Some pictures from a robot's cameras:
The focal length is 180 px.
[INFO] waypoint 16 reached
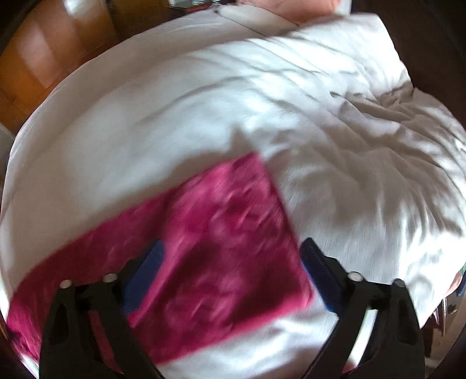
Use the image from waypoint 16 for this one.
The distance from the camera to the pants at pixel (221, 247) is 18 cm.
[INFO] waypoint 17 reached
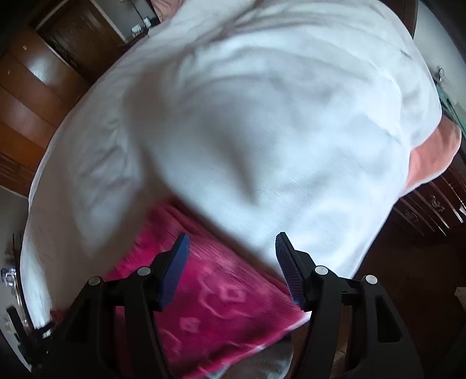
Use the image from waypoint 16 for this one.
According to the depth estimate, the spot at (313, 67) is 26 cm from the camera.
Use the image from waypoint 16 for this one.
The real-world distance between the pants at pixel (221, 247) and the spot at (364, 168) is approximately 20 cm.
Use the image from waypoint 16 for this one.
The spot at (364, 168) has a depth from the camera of 18 cm.
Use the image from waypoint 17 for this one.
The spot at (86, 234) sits 25 cm from the camera.
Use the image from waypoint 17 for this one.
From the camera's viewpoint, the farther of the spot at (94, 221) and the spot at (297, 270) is the spot at (94, 221).
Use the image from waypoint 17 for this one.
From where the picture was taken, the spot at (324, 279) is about 6 cm away.
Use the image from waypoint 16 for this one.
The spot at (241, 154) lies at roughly 21 cm from the camera.
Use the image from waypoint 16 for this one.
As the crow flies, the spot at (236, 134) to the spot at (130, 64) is 76 cm.
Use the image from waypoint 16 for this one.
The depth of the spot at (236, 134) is 22 cm.
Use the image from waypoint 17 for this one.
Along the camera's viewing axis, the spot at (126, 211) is 25 cm out.
